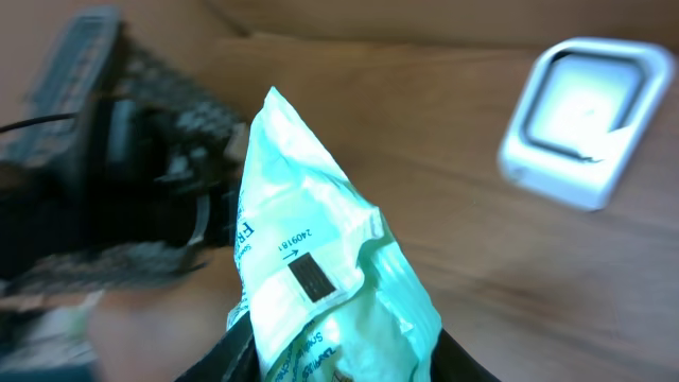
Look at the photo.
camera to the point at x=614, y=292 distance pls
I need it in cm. 29.2cm
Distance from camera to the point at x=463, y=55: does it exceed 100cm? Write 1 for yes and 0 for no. 0
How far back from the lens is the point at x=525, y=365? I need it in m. 0.312m
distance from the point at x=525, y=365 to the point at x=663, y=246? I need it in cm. 15.3cm
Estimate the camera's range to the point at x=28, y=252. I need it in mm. 227mm
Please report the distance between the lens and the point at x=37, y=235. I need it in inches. 8.9in
